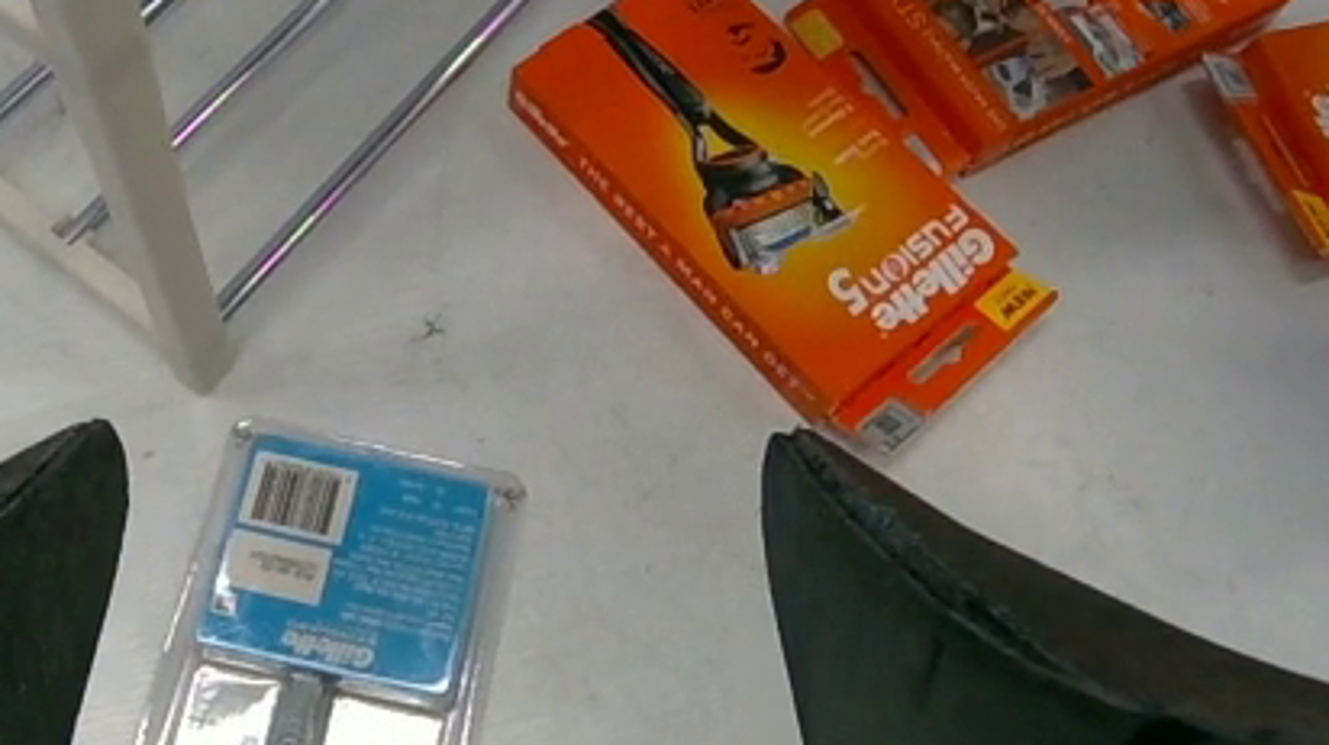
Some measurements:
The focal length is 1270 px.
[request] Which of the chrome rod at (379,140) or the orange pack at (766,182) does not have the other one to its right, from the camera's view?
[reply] the orange pack
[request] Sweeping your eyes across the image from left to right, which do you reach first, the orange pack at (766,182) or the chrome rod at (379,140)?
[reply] the chrome rod
